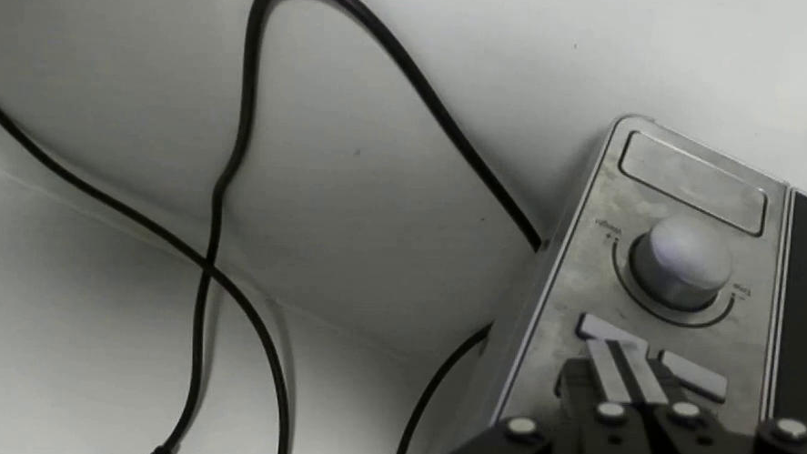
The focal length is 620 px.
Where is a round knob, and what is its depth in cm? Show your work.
Location: (682, 263)
Endpoints: (647, 233), (717, 292)
Span in the image = sqrt((717 - 647)**2 + (292 - 233)**2) = 92 px
Actual span ~ 2.9 cm
Depth = focal length * actual span / span in the image = 620 * 2.9 / 92 = 19.5 cm
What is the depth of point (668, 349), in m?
0.197
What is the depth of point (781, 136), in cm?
26.0
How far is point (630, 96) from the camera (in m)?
0.269
